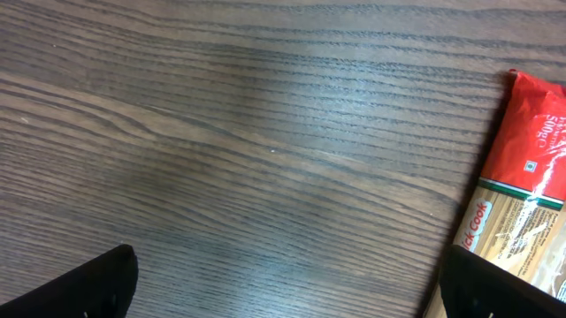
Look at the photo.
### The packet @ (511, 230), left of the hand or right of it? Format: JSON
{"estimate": "right"}

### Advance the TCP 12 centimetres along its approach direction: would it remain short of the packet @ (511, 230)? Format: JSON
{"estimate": false}

